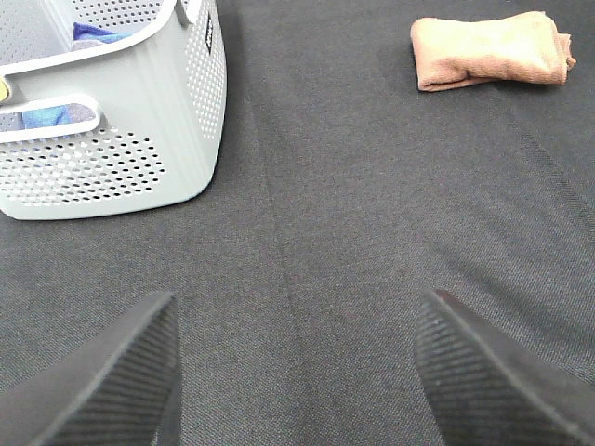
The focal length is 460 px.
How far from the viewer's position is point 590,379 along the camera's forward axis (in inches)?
13.07

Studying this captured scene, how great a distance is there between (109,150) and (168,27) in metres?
0.119

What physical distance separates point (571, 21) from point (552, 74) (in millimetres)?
156

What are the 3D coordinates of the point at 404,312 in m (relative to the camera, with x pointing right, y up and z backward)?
(0.090, -0.091, -0.379)

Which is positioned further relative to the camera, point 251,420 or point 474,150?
point 474,150

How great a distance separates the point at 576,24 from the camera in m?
0.603

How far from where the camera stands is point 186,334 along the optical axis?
0.389m

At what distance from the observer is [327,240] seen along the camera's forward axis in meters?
0.433

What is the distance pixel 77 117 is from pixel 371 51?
39.2 centimetres

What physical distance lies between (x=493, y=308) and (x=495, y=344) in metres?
0.314

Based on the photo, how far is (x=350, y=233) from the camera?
0.435 meters

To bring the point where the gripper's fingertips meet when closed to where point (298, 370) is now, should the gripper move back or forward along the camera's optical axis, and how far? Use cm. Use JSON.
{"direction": "forward", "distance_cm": 23.8}

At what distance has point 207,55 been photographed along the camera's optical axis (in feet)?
1.536

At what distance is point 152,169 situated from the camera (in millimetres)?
425

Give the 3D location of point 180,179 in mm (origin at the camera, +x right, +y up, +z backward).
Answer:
(-112, 22, -448)

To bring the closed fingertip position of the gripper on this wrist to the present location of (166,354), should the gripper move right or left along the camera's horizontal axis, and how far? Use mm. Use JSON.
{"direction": "left", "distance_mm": 31}

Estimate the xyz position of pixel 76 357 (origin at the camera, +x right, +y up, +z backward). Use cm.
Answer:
(-4.0, -2.8, -8.4)

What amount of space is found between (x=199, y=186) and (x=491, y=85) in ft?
1.188

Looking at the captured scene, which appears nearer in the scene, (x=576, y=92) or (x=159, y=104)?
(x=159, y=104)

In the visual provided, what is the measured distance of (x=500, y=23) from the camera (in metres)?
0.562

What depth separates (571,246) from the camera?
1.318 ft

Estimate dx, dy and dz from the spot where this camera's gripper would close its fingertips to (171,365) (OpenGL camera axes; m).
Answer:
(-0.031, -0.009, 0.006)

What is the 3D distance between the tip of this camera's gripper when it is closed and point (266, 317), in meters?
0.278

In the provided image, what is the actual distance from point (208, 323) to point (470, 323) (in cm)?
32.4
